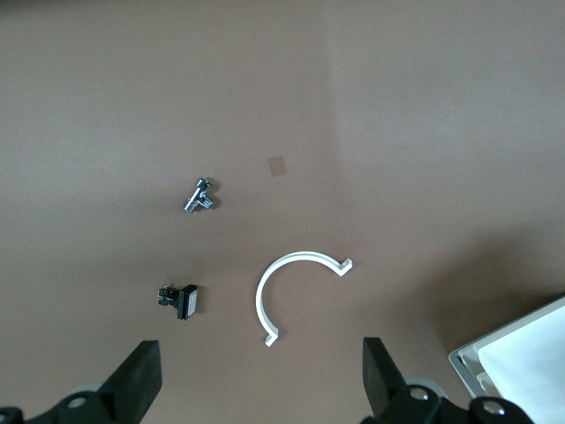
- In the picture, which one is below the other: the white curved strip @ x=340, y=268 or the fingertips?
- the fingertips
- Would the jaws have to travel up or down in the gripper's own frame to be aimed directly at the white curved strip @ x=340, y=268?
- down
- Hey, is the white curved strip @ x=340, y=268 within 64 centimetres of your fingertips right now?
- yes
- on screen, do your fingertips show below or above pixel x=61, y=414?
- above
